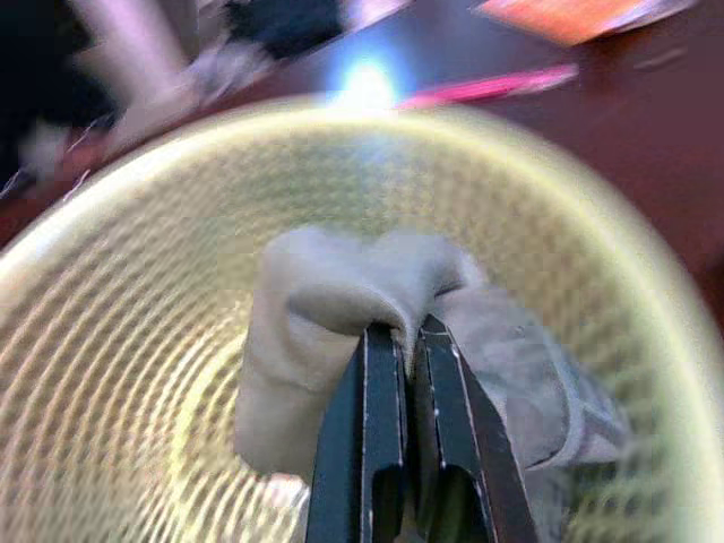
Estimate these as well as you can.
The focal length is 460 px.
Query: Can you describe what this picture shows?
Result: A dark two-jawed gripper pinches a grey cloth inside a pale yellow basket on a dark reddish-brown surface, with a pink object and an orange item blurred in the background.
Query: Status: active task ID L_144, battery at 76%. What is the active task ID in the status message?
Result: L_144
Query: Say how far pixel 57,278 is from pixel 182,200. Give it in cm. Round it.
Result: Approximately 7 cm.
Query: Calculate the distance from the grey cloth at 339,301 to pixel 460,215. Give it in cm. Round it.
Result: Somewhere around 12 cm.
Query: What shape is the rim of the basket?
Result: The rim of the basket is round.
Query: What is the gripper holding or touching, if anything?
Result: A grey cloth
